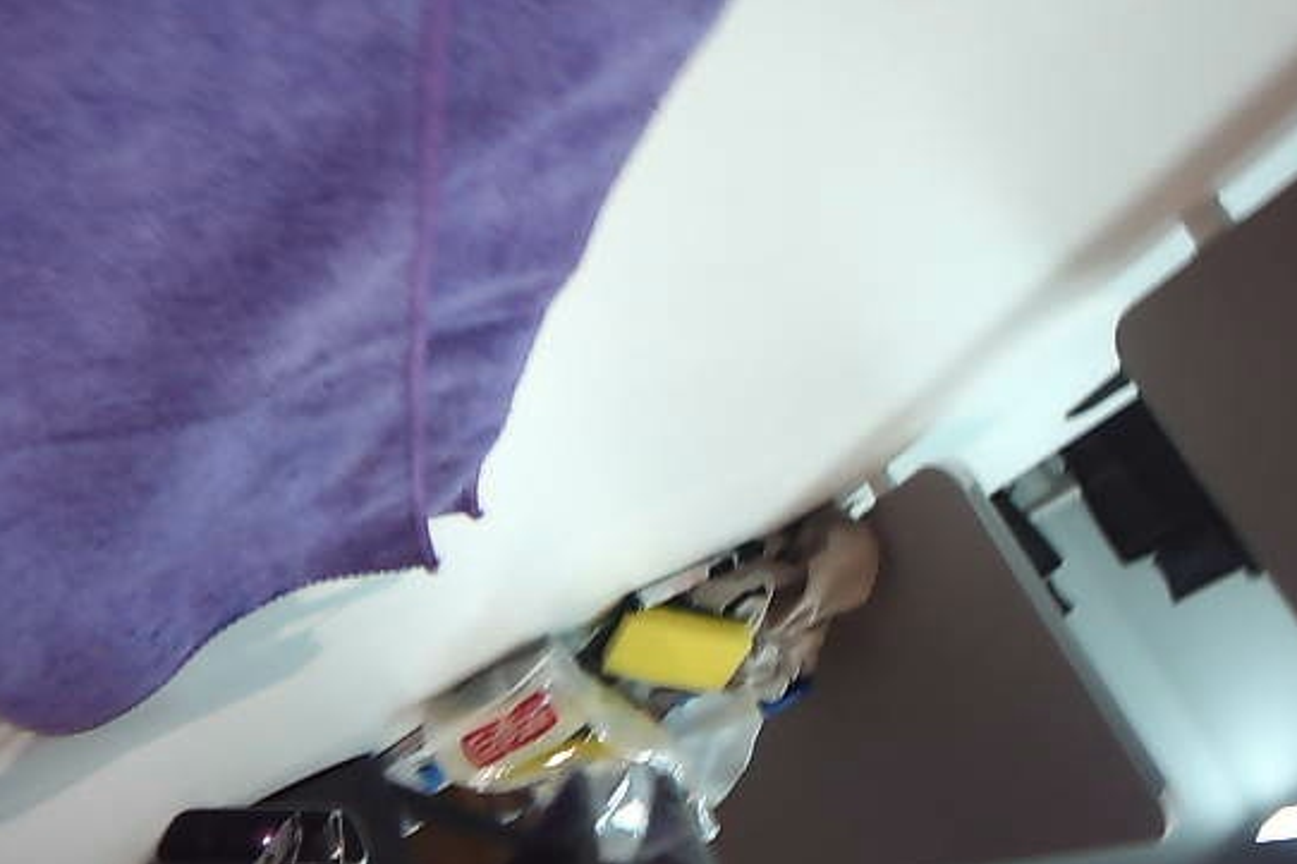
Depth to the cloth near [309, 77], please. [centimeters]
15.4 centimeters
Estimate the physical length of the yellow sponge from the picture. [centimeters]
10.6 centimeters
